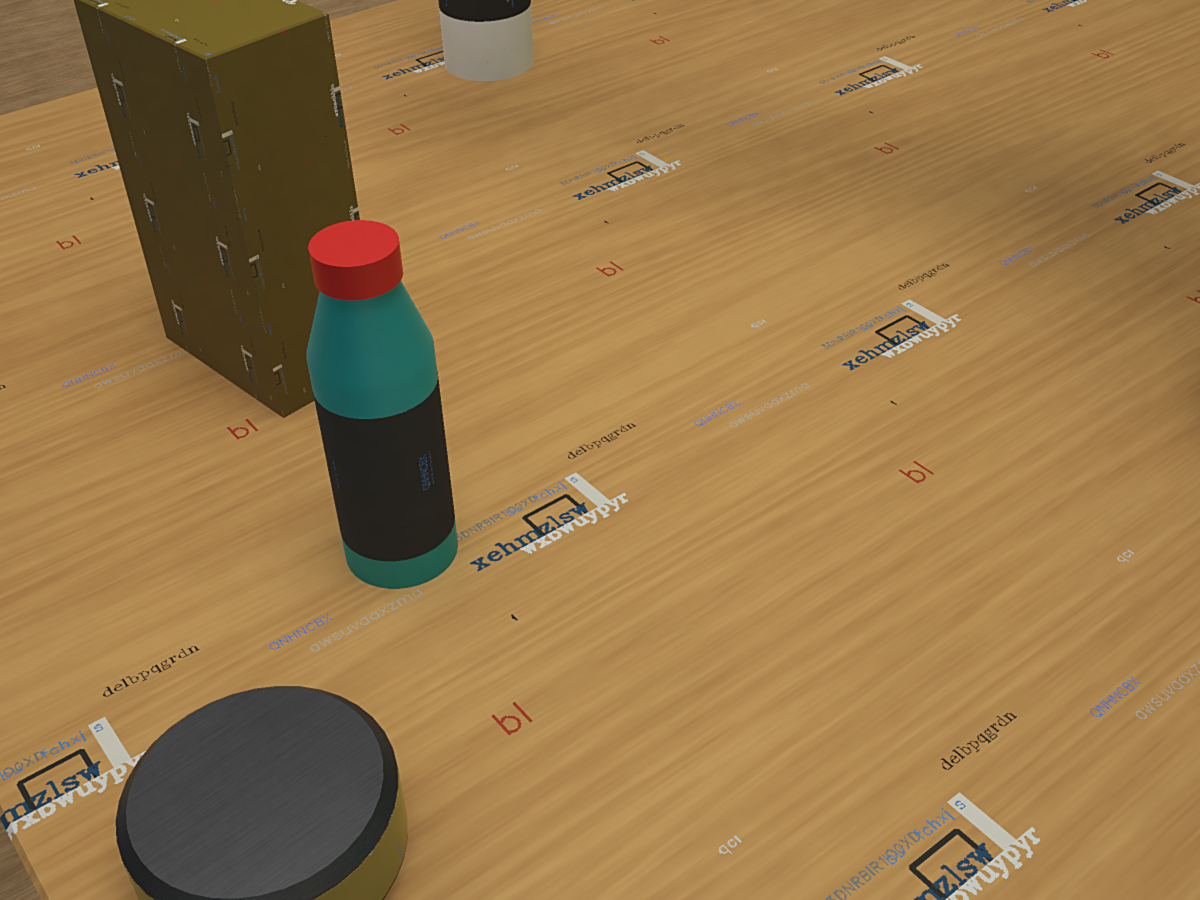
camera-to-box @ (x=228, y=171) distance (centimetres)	52.2
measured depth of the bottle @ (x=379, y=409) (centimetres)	46.1
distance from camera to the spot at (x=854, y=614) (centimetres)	50.2
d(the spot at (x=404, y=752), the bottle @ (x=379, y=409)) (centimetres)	11.8
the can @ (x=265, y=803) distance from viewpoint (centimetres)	40.0
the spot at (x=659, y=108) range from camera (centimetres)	83.7
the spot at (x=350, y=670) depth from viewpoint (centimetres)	48.6
